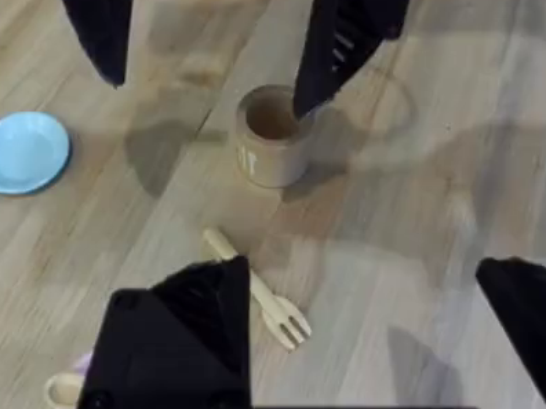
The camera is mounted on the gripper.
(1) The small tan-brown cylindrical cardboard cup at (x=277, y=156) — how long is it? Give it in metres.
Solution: Roughly 0.078 metres at its longest.
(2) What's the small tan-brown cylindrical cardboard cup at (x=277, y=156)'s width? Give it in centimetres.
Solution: Roughly 5.5 centimetres.
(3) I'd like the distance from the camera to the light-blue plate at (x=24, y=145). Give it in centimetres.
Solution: Maybe 42.5 centimetres.
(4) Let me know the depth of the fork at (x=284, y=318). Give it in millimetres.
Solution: Depth: 360 millimetres.
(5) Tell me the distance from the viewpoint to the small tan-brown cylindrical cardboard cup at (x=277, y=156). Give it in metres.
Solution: It's 0.366 metres away.
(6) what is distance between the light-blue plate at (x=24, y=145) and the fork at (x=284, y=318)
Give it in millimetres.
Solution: Around 263 millimetres, point to point.
